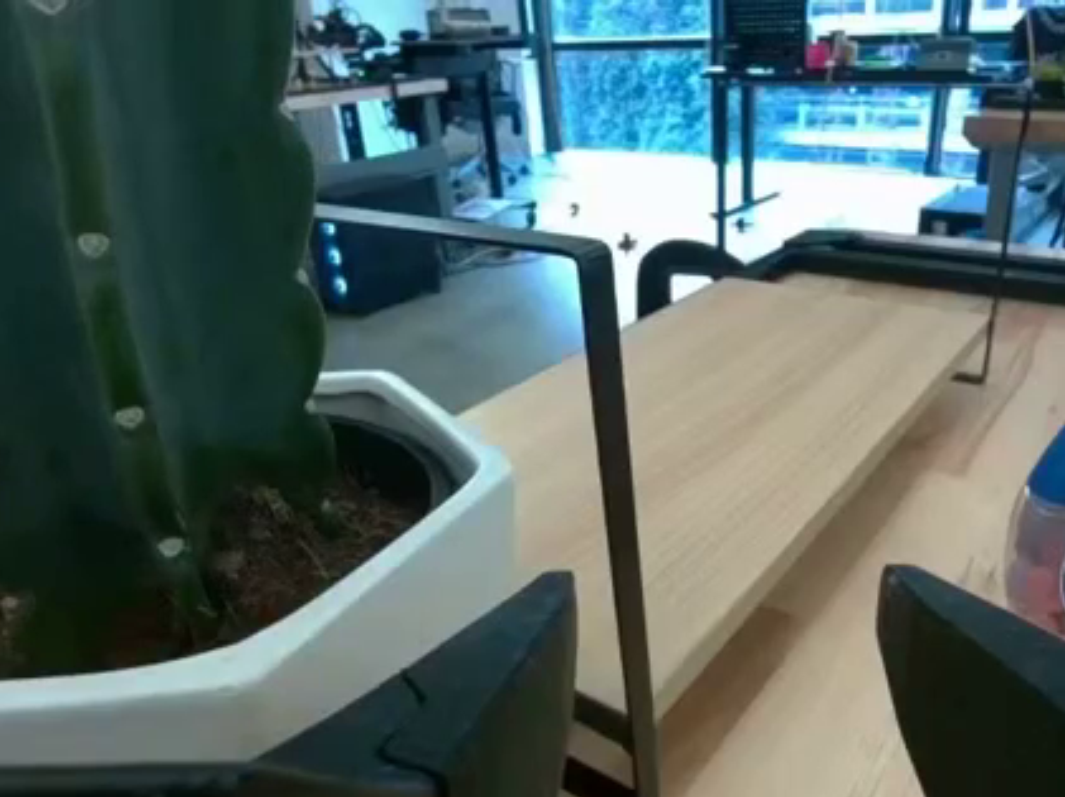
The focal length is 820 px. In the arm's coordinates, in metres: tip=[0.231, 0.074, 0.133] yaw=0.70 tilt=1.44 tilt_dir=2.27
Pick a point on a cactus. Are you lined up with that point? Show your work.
Cactus: at (72, 160)
Going straight down, the gripper lands: below the image
Offset right in the image ≈ -0.088 m
Offset up in the image ≈ 0.029 m
Image right, in the arm's axes = (cos(yaw), sin(yaw)) = (cos(0.70), sin(0.70)) = (0.765, 0.644)
Image up, in the arm's axes = (-sin(yaw), cos(yaw)) = (-0.644, 0.765)
Move = offset right * image right + offset up * image up = -0.088 * (0.765, 0.644) + 0.029 * (-0.644, 0.765) = (-0.086, -0.034) m
Goal = tip + move = (0.231, 0.074) + (-0.086, -0.034) = (0.145, 0.040) m
Distance to move = sqrt((-0.086)^2 + (-0.034)^2) = 0.092 m
Lined up (within 0.02 m)? 0.092 >= 0.02, so no
